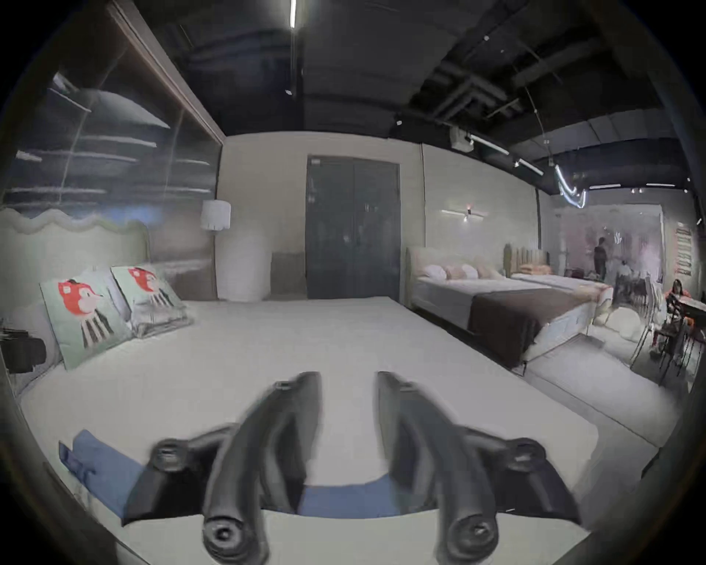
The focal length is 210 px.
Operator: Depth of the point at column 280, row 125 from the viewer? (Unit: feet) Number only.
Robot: 8
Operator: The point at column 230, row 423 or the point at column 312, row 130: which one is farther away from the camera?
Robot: point at column 312, row 130
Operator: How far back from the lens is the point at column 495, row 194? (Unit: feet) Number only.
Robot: 11
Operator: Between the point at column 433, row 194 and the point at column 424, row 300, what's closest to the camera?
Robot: point at column 424, row 300
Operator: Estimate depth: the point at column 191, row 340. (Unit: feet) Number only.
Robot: 2
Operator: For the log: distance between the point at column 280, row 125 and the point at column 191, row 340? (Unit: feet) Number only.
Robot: 11
